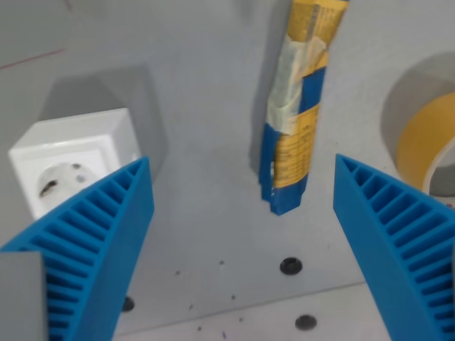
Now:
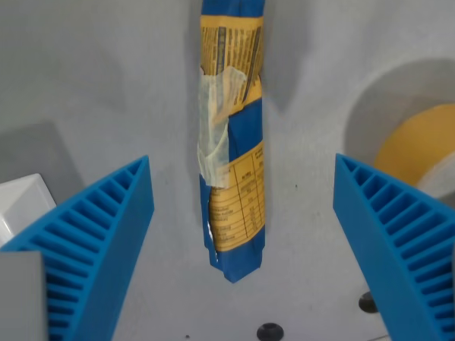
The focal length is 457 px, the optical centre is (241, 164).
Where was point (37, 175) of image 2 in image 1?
[126, 109]
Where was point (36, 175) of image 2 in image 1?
[125, 109]
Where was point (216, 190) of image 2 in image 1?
[283, 135]
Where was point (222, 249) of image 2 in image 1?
[278, 185]
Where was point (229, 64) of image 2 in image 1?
[316, 35]
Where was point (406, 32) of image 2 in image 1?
[448, 27]
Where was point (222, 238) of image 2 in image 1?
[279, 177]
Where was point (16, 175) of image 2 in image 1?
[107, 105]
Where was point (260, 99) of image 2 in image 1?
[325, 66]
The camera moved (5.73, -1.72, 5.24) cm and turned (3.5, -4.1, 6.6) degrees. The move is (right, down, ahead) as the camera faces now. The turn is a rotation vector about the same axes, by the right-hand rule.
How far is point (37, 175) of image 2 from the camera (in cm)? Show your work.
In image 1: (126, 109)
Lens distortion: small
With the camera's turn undone = (126, 109) rotated by (-3.5, 4.1, -6.6) degrees = (157, 149)
Shift in x = 157 - 37 = 120 px
Pixels from centre = 157 - 241 = -84 px
Depth = (focal length · move right - pixels from centre · move ahead) / shift = (457 · 5.73 - (-84) · 5.24) / 120 = (2618.61 - (-440.16)) / 120 = 3058.77 / 120 = 25.5 cm
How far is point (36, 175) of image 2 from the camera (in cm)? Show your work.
In image 1: (125, 109)
Lens distortion: small
With the camera's turn undone = (125, 109) rotated by (-3.5, 4.1, -6.6) degrees = (156, 149)
Shift in x = 156 - 36 = 120 px
Pixels from centre = 156 - 241 = -85 px
Depth = (focal length · move right - pixels from centre · move ahead) / shift = (457 · 5.73 - (-85) · 5.24) / 120 = (2618.61 - (-445.4)) / 120 = 3064.01 / 120 = 25.5 cm
